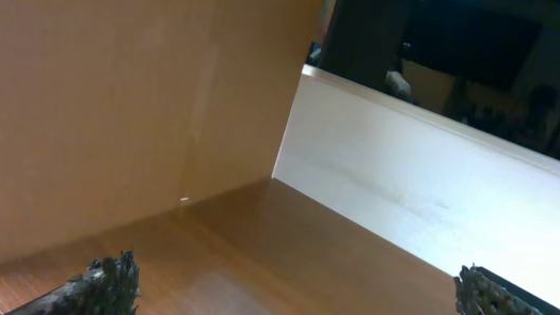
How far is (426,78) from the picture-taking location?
98.0cm

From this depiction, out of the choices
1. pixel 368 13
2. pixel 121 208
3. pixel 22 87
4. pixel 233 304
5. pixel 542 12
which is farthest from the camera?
pixel 368 13

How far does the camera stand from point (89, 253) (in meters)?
0.621

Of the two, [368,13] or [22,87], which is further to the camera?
[368,13]

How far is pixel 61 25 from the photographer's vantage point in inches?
19.20

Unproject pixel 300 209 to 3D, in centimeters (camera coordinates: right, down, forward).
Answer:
(6.1, 15.4, 102.2)

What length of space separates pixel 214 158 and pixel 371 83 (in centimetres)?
53.1

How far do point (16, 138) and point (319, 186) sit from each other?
788 millimetres

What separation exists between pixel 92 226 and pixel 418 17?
97.3cm

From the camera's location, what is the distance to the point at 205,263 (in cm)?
68.3

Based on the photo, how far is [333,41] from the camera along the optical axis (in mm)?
1108

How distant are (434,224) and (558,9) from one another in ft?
2.064

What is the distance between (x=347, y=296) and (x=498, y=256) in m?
0.450

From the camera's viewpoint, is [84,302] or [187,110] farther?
[187,110]

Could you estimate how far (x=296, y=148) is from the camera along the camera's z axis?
1.136 meters

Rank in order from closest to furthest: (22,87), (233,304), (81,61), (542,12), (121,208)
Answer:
(22,87) → (81,61) → (233,304) → (121,208) → (542,12)

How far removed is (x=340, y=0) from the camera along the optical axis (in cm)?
108.4

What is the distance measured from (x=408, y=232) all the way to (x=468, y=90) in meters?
0.434

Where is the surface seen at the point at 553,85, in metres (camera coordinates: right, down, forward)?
(0.696, -0.183, 0.829)

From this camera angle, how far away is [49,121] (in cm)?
52.6

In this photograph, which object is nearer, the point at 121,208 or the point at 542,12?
the point at 121,208

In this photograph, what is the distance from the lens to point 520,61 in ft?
2.828

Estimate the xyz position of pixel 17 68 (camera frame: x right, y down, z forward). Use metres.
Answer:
(-0.337, -0.114, 0.469)
